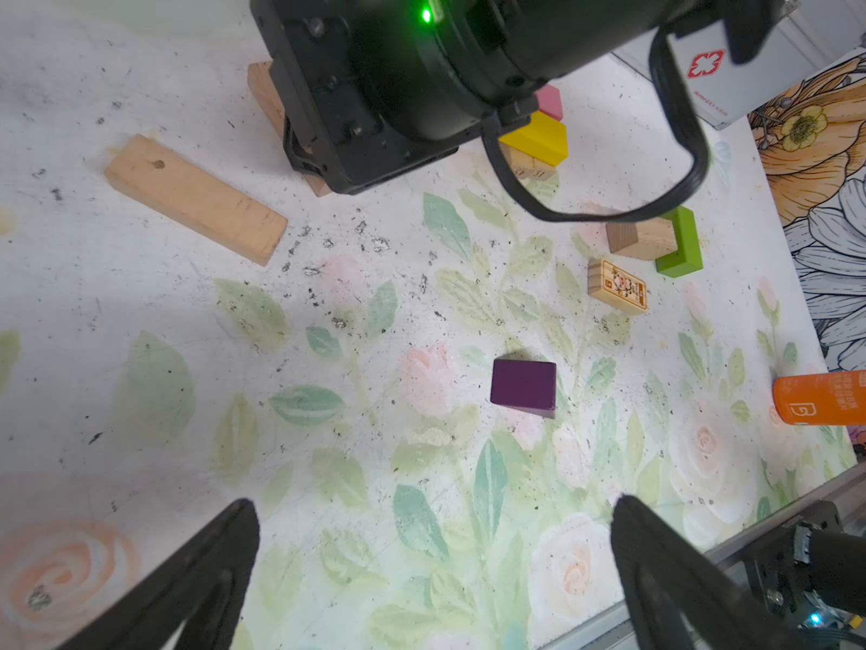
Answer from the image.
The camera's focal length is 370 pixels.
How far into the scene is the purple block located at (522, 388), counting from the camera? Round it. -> Its depth is about 24 cm.
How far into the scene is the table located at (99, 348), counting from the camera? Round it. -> Its depth is about 16 cm.
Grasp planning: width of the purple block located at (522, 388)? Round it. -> I'd say 4 cm.
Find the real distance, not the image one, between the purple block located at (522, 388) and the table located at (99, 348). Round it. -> That's roughly 22 cm.
